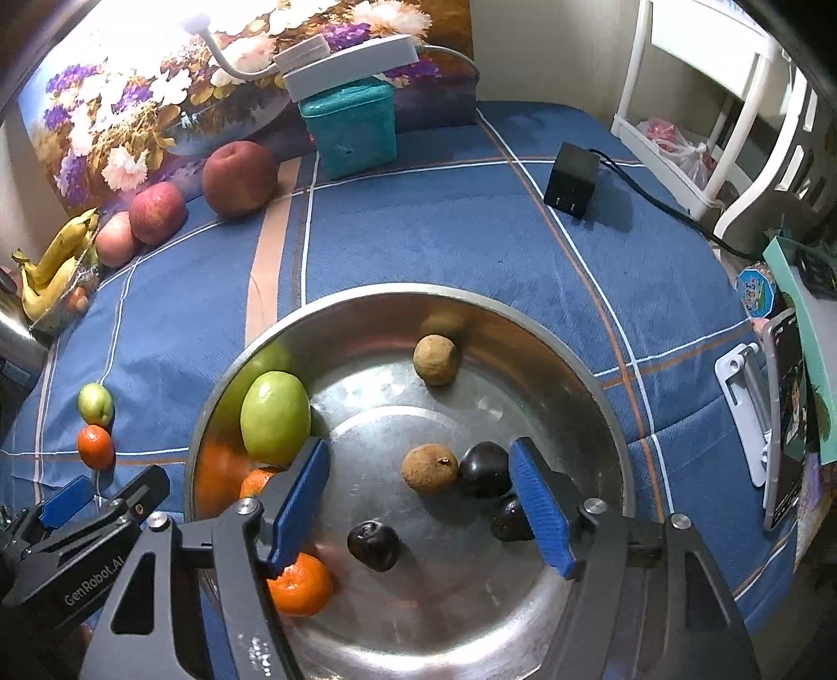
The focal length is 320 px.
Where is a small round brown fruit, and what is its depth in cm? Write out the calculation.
Pixel: (428, 468)
Endpoints: (402, 478), (455, 457)
Apparent size = √((455 - 402)² + (478 - 457)²) = 57 px
Real size ≈ 2.7 cm
Depth = focal length × real size / apparent size = 320 × 2.7 / 57 = 15.2 cm
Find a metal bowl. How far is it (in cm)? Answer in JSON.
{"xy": [466, 603], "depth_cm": 13.2}
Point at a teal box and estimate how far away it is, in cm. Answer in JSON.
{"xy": [350, 121], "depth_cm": 21.3}
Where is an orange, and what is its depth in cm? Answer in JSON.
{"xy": [301, 591], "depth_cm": 11.5}
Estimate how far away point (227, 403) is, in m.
0.16
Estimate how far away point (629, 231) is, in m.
0.22
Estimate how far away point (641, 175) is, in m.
0.26
